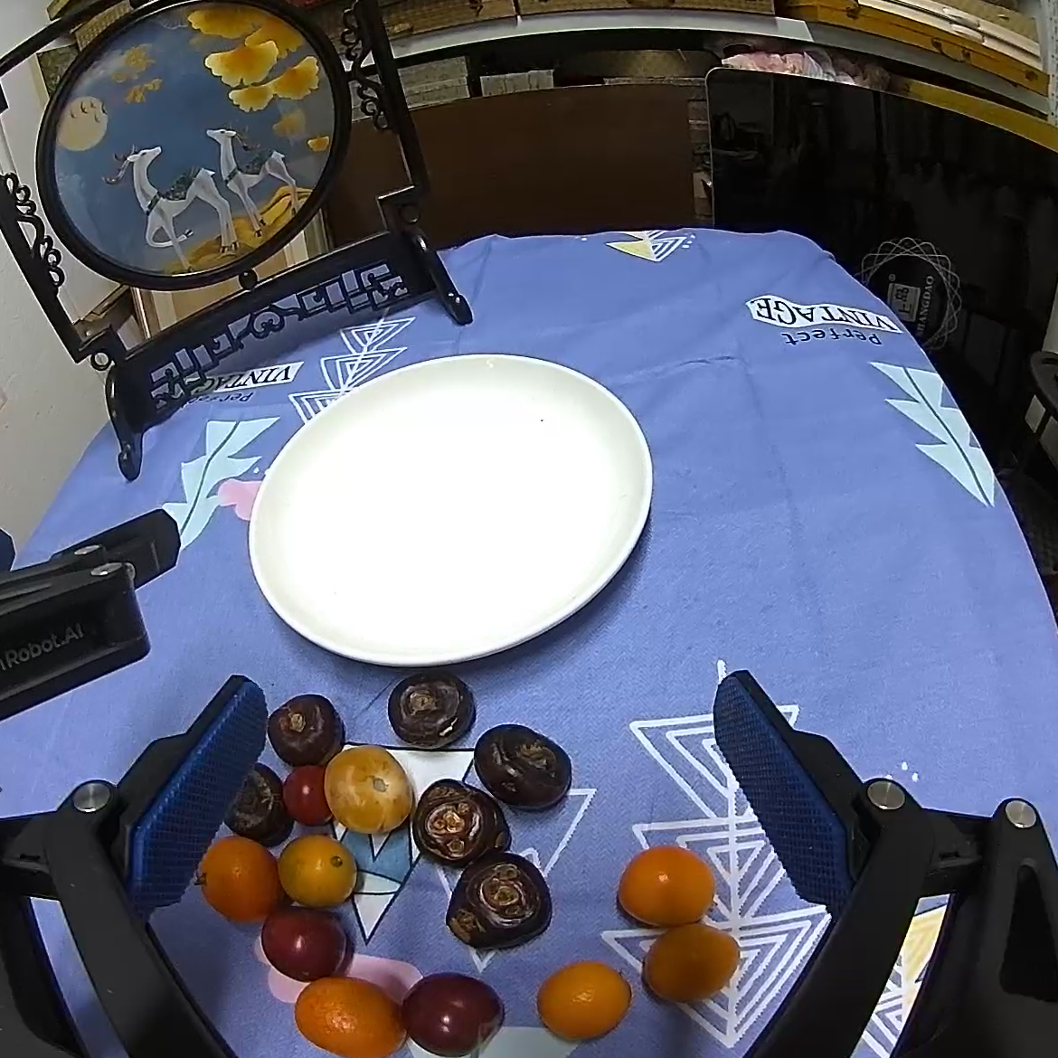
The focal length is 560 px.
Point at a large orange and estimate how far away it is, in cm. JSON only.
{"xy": [668, 887], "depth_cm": 17.7}
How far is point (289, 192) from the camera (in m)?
0.434
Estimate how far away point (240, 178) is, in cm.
40.6
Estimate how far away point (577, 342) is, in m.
0.465
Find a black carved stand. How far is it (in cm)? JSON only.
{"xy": [392, 267], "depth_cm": 53.6}
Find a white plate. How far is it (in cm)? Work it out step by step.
Location: (457, 504)
Edges: (258, 584), (643, 436)
Apparent size = sqrt((643 - 258)^2 + (584 - 436)^2) = 412 px
Physical size: about 25.0 cm
Depth = focal length * physical size / apparent size = 560 * 25.0 / 412 = 34.0 cm
